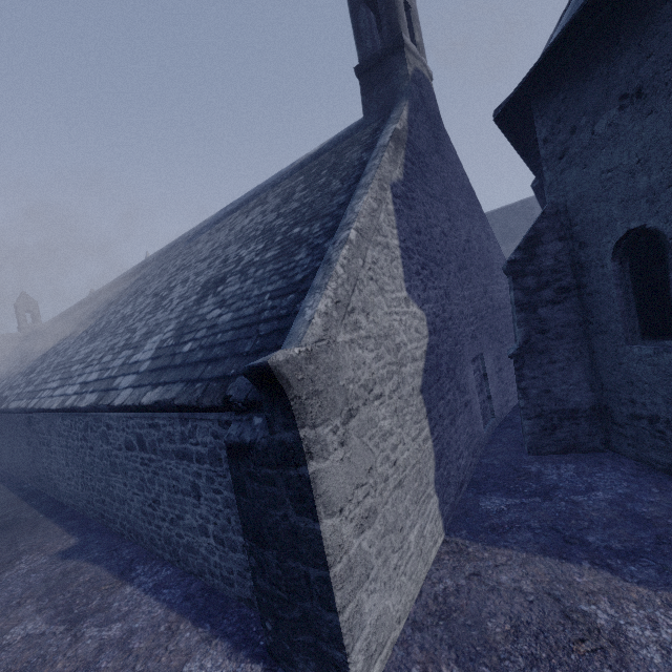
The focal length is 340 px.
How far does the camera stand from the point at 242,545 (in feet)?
14.4

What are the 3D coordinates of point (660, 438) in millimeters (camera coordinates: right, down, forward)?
(5372, 1692, 5555)

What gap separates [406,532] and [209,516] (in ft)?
9.04

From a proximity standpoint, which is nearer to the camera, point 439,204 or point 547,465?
point 547,465

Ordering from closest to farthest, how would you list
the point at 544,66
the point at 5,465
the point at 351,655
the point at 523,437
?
the point at 351,655
the point at 544,66
the point at 523,437
the point at 5,465

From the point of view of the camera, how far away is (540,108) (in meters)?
6.74

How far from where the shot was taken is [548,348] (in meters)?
6.84

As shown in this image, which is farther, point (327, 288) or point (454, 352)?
point (454, 352)

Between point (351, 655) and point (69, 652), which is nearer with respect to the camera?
point (351, 655)

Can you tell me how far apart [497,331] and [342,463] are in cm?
860

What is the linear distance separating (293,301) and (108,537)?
6.96 meters

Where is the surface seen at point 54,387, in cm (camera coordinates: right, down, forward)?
(-823, 152, 980)

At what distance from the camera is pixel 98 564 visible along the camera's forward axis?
20.5 ft

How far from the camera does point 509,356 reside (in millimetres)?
7086

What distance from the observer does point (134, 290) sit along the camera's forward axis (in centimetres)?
1305

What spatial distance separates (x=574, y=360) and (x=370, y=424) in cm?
527

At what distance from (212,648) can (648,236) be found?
8.34 meters

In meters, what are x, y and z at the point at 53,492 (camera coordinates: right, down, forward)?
(-8.70, 4.83, 10.33)

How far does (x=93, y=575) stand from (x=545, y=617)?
22.9 feet

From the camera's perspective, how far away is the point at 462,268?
8672 millimetres

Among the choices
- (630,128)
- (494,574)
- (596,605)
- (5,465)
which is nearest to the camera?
(596,605)

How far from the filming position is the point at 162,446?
5391 mm

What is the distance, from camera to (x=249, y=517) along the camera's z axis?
3578mm
